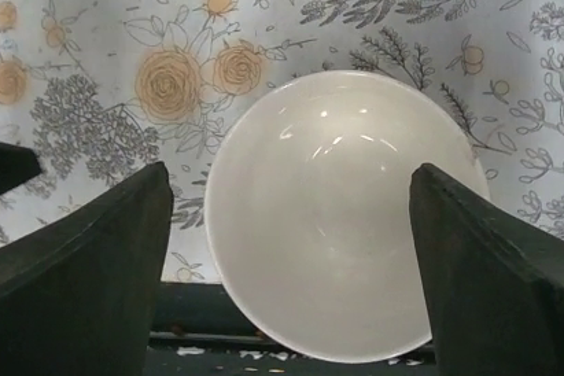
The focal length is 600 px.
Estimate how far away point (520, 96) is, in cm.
28.0
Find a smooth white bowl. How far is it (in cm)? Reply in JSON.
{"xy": [335, 209], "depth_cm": 30.2}
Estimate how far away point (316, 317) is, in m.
0.250
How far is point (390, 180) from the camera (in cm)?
29.5
